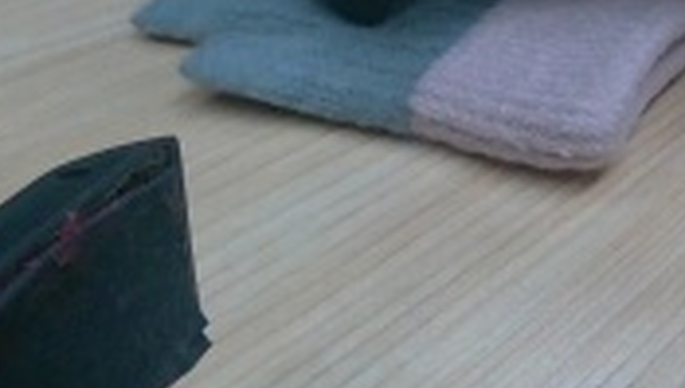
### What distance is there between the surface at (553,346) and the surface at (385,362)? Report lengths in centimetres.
~3.2 centimetres

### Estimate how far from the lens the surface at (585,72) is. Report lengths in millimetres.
~198 millimetres

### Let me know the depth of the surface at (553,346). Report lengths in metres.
~0.157 metres

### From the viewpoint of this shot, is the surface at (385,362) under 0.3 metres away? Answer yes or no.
yes

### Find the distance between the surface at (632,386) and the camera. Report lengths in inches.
~5.8 inches

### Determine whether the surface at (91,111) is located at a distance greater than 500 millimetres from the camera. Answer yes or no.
no

